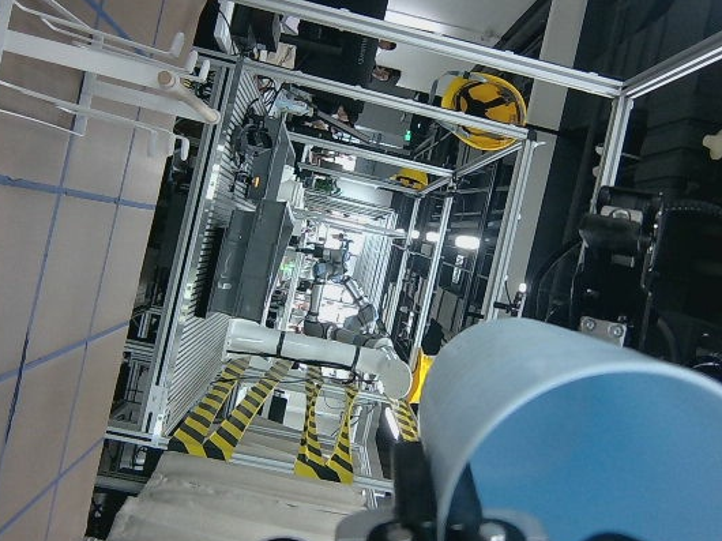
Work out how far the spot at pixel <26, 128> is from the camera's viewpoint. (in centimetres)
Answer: Estimated at 70.5 cm.
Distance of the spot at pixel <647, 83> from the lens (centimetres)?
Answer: 124.2 cm or so.
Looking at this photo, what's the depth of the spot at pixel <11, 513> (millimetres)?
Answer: I'd say 921 mm.
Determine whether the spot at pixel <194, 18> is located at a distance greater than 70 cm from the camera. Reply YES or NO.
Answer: YES
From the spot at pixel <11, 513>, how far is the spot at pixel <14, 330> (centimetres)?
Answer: I get 30.6 cm.
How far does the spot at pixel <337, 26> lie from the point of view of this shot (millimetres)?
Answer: I'd estimate 1256 mm.
